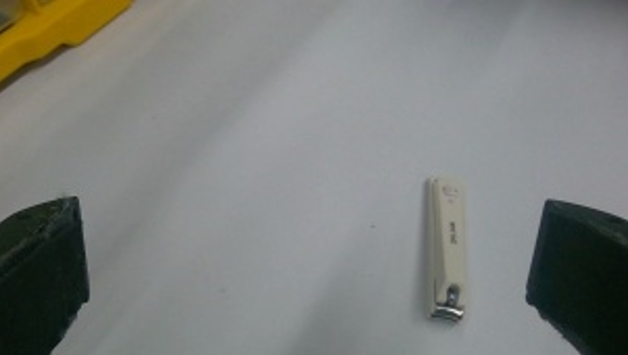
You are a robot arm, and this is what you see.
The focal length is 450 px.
Could you check if the nail clipper seen at (447, 247) is closer to the camera than 10 centimeters? Answer yes or no. Write "None" for anything that's not in the picture.
No
Which is closer to where the photo was taken from, the surface at (407, 84) or the surface at (422, 337)? Reply in plain English.
The surface at (407, 84) and the surface at (422, 337) differ in depth, and the closer of them is the surface at (422, 337).
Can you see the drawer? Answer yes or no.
No
Is the separation between the surface at (397, 264) and the camera under 10 centimeters? Answer yes or no.
No
